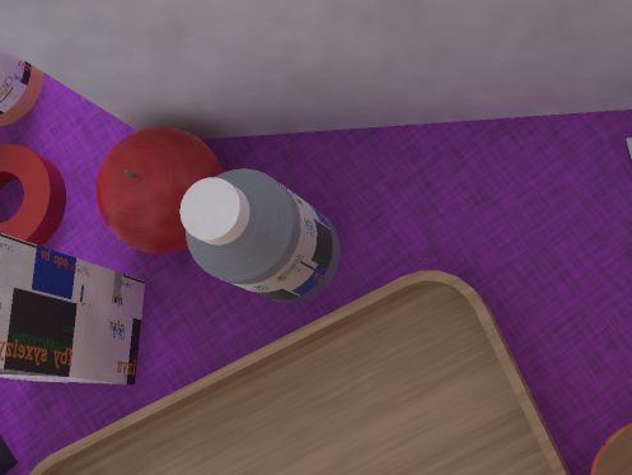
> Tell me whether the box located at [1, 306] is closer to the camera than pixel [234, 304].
yes
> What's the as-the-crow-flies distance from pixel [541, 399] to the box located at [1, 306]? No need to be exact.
about 275 mm
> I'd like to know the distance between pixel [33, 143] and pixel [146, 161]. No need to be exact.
about 133 mm
